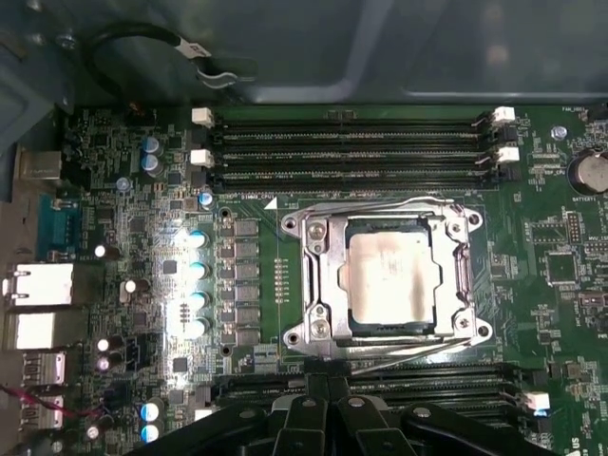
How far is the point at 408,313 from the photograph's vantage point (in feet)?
0.590

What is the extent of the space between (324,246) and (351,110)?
2.92 inches

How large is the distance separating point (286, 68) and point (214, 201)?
0.237 ft

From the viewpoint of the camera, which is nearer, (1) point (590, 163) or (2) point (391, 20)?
(2) point (391, 20)

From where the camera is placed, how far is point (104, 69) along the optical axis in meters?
0.160

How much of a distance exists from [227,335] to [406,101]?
15.2 centimetres

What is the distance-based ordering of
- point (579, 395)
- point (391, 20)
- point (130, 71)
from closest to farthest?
point (391, 20)
point (130, 71)
point (579, 395)

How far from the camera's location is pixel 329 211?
0.188 meters

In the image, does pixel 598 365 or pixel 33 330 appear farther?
pixel 598 365

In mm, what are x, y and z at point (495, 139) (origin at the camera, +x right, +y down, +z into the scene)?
(96, -47, 188)

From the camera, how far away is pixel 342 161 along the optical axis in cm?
19.3

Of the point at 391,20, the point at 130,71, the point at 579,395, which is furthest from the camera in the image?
the point at 579,395

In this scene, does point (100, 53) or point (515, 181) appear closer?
point (100, 53)

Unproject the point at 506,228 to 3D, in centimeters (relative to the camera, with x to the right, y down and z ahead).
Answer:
(10.6, -0.2, 19.6)

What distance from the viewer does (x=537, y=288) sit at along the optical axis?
0.631ft

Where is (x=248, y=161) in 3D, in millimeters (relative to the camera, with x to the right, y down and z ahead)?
(-28, -36, 190)

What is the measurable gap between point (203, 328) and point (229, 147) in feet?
0.291

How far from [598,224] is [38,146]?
285 mm

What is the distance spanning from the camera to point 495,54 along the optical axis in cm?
16.3

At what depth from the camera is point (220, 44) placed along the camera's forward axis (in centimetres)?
15.5

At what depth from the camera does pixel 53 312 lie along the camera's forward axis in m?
0.152

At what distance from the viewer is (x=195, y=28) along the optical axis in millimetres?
145

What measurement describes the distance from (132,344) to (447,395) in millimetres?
151
